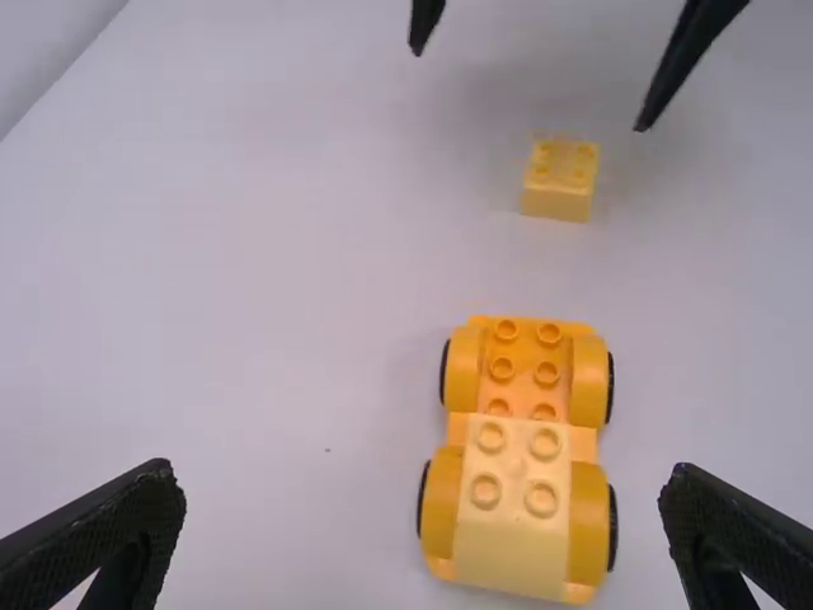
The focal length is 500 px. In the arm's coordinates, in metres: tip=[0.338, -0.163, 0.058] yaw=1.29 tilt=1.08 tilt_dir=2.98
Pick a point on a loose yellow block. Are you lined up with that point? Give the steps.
Loose yellow block: pixel (558, 191)
Where the gripper would land if it went straight down: (464, 542)
Offset right in the picture ≈ 0.050 m
Offset up in the picture ≈ 0.149 m
Picture right, in the arm's axes = (cos(yaw), sin(yaw)) = (cos(1.29), sin(1.29)) = (0.277, 0.961)
Picture up, in the arm's axes = (-sin(yaw), cos(yaw)) = (-0.961, 0.277)
Move = offset right × picture right + offset up × picture up = 0.050 × (0.277, 0.961) + 0.149 × (-0.961, 0.277) = (-0.129, 0.089) m
Target = tip + move = (0.338, -0.163) + (-0.129, 0.089) = (0.209, -0.074) m
Distance to move = √((-0.129)² + 0.089²) = 0.157 m
Lined up (within 0.02 m)? 0.157 ≥ 0.02, so no
